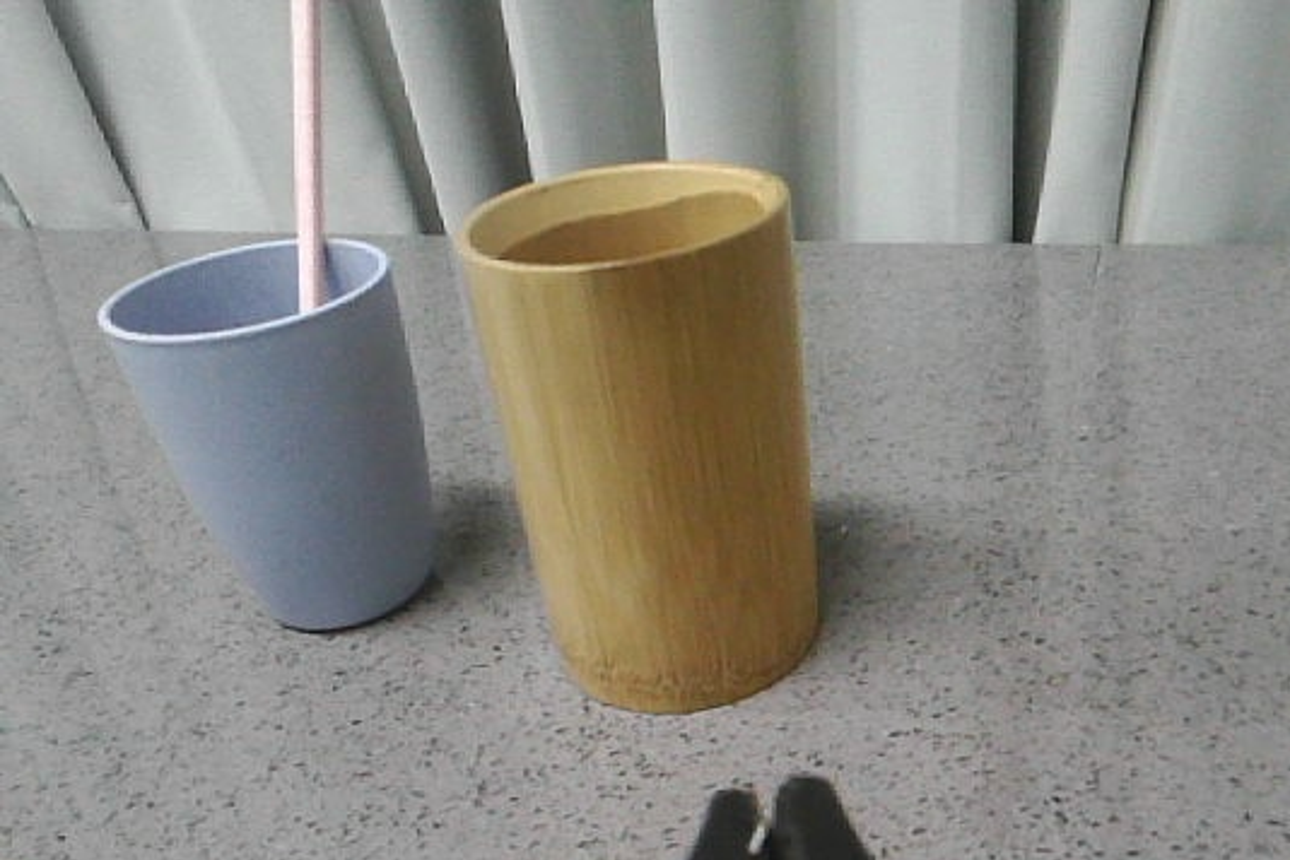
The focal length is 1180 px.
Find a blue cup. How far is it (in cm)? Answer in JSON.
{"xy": [280, 410], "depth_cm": 31.9}
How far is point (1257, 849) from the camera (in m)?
0.272
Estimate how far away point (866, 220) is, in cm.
65.1
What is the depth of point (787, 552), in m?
0.316
